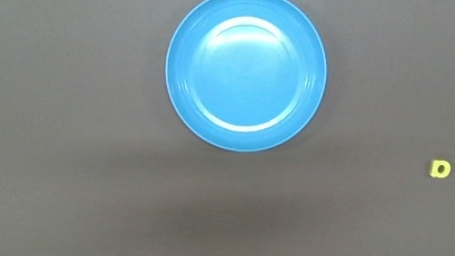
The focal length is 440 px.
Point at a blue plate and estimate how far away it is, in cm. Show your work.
Location: (247, 69)
Opposite edges: (166, 70), (326, 70)
Size in pixels = 326 - 166 = 160 px
True size ≈ 19.7 cm
Depth = focal length · true size / size in pixels = 440 · 19.7 / 160 = 54.2 cm
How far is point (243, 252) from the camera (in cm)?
59.9
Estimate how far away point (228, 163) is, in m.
0.576
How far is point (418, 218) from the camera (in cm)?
59.4
